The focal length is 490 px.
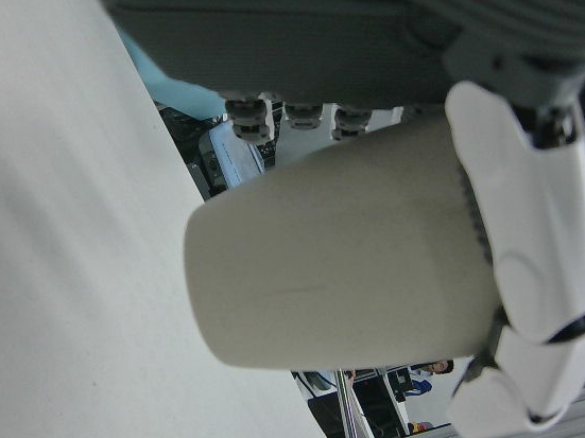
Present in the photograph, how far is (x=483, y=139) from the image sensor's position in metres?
0.075

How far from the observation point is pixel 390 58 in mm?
81

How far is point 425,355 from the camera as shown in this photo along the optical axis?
0.363 feet

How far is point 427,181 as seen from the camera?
0.104 m

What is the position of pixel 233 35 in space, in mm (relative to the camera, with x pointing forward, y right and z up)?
(79, -9, 29)

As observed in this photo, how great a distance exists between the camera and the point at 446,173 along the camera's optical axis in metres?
0.103

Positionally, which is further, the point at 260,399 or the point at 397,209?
the point at 260,399

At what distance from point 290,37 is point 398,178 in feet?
0.139

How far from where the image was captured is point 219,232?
12.7 centimetres

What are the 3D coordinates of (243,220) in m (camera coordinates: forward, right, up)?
(0.124, -0.012, 0.000)

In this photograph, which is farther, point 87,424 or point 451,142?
point 87,424

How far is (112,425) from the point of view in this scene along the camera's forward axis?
0.883ft

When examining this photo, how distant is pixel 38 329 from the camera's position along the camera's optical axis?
24.2cm

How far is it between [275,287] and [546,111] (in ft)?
0.226

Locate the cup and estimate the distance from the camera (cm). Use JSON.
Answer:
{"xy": [333, 267], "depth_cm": 10.9}

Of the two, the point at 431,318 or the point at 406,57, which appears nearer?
the point at 406,57

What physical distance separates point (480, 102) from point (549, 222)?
0.067 feet

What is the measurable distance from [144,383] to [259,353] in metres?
0.217
